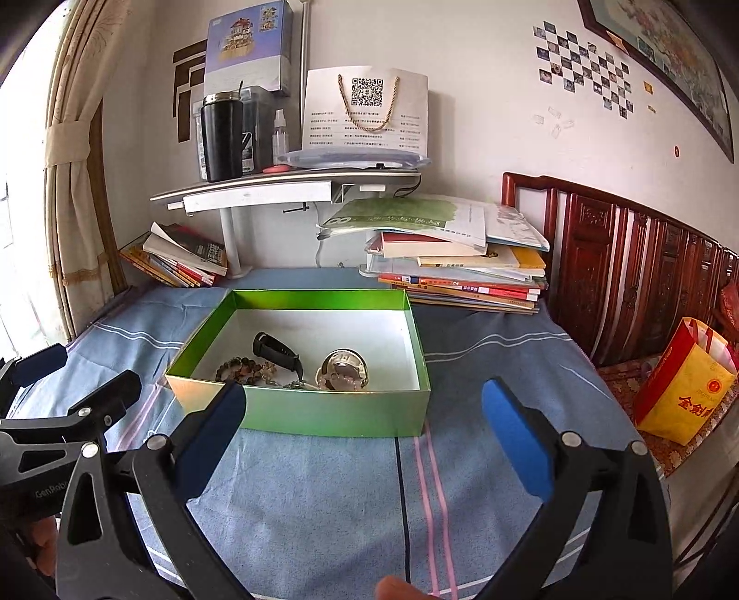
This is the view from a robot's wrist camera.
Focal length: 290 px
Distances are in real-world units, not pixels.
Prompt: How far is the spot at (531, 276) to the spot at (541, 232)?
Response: 0.344 m

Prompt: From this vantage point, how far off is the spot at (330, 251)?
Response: 0.720 m

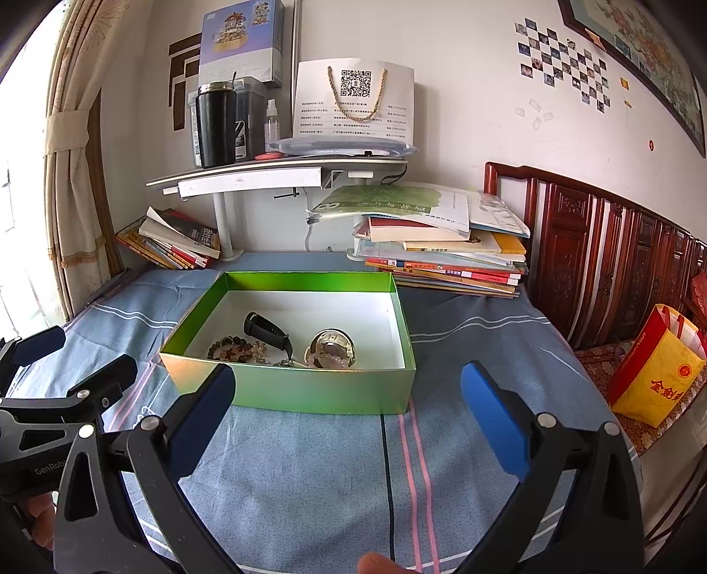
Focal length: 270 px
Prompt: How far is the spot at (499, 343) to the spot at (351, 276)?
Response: 0.254 m

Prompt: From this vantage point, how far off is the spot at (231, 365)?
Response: 0.242 m

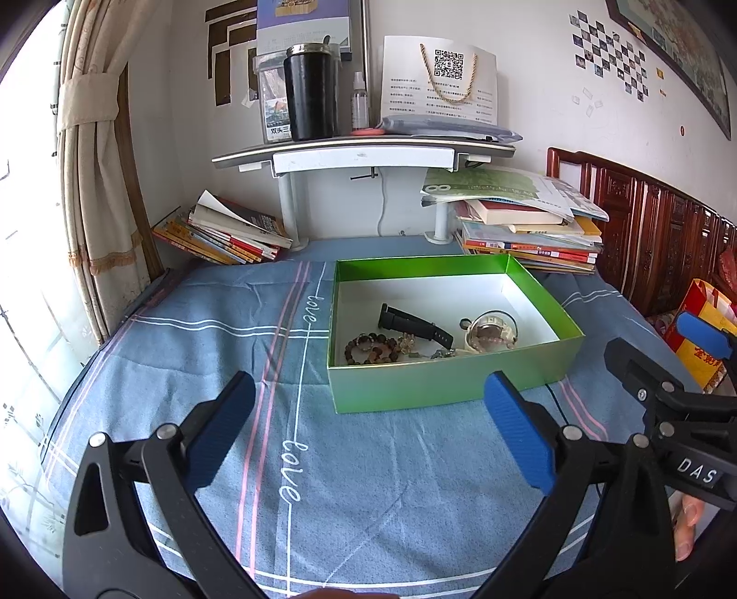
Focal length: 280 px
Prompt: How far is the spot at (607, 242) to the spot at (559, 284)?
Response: 0.516 m

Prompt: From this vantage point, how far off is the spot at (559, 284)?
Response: 0.444 m

